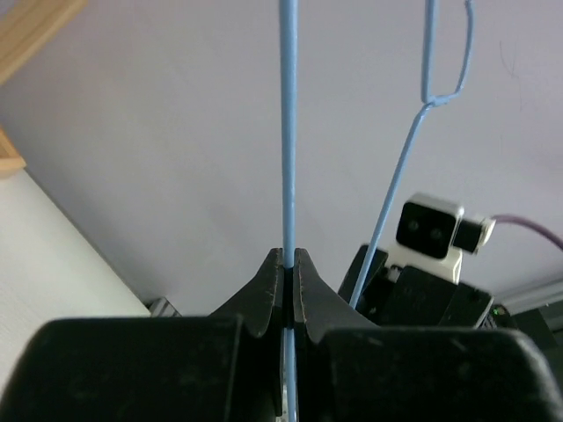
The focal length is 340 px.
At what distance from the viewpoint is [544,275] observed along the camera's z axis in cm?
63.1

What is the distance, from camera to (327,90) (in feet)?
1.714

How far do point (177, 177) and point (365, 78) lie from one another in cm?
35.5

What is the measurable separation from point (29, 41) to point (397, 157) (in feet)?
1.765

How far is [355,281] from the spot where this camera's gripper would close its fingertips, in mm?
112

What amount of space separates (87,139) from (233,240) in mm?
312

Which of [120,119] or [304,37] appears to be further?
[120,119]

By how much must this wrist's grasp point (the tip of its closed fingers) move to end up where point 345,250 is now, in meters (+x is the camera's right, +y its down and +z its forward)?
(0.110, 0.053, 0.494)

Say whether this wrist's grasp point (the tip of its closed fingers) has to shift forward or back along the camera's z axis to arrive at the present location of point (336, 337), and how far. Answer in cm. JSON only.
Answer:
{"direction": "back", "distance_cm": 11.6}

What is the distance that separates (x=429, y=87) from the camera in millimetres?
501

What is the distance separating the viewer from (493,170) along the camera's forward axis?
21.64 inches

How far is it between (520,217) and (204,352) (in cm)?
67.9

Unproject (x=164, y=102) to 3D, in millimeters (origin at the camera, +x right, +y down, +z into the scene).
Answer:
(-197, -177, 553)

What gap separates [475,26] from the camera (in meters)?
0.467

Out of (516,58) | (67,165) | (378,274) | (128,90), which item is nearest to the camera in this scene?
(378,274)

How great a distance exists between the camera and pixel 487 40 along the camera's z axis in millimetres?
472

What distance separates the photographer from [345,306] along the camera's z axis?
82 millimetres

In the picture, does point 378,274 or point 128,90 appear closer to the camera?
point 378,274

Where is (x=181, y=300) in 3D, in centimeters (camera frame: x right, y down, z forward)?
(-22.5, 19.1, 73.8)

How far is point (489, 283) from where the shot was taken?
0.651 metres

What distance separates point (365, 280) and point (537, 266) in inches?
21.71

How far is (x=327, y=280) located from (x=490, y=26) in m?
0.486

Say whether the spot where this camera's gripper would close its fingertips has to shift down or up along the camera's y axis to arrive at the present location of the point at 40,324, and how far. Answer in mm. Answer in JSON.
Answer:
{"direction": "down", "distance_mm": 145}

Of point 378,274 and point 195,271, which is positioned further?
point 195,271

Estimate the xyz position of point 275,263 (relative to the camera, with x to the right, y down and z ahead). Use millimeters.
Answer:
(-4, 18, 120)

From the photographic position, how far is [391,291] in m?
0.261

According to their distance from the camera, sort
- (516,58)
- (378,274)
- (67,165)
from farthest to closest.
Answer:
1. (67,165)
2. (516,58)
3. (378,274)
